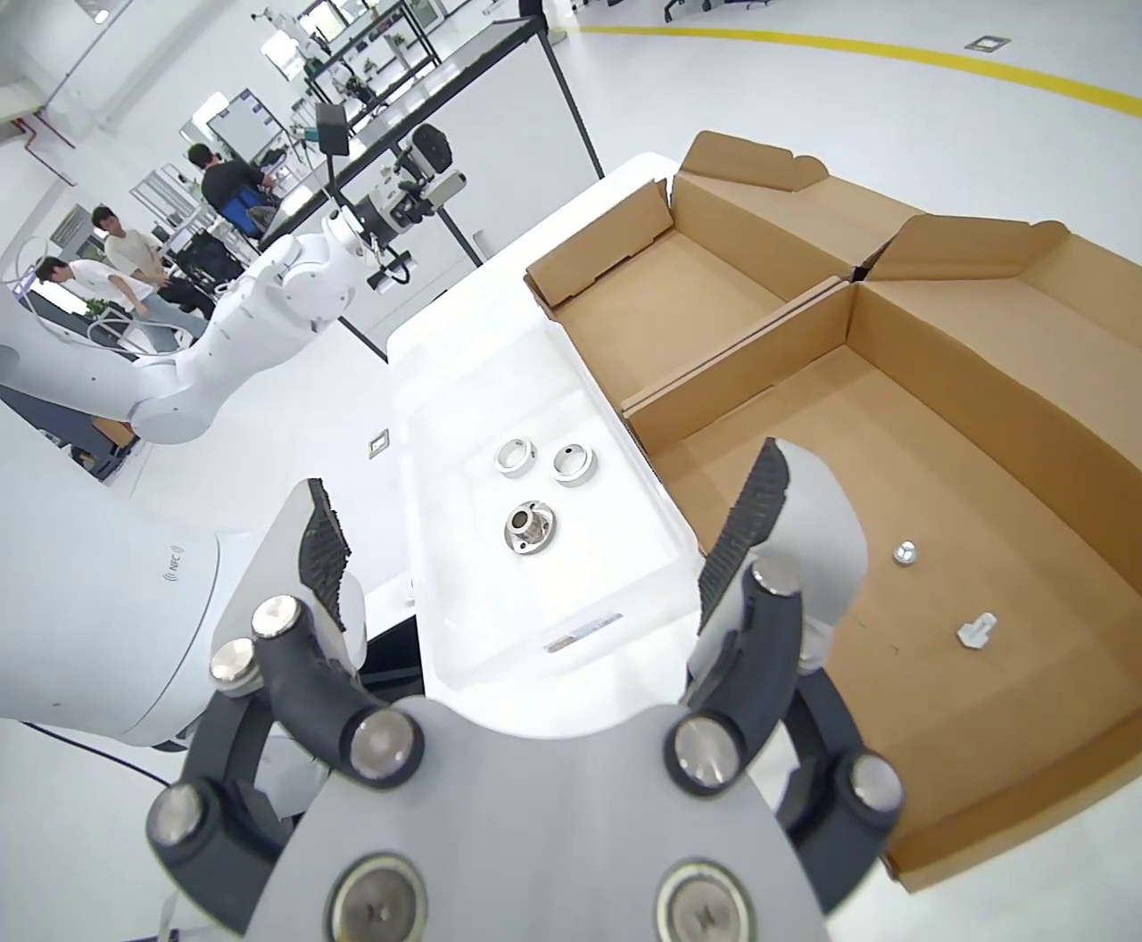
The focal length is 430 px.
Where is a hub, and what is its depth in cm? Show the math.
Location: (528, 525)
Edges: (504, 528), (555, 528)
Apparent size = 555 − 504 = 51 px
Actual size ≈ 4.9 cm
Distance = focal length × actual size ÷ apparent size = 430 × 4.9 ÷ 51 = 41.3 cm
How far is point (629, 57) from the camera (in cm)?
296.7
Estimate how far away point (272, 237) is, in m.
0.92
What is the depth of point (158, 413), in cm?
59.0
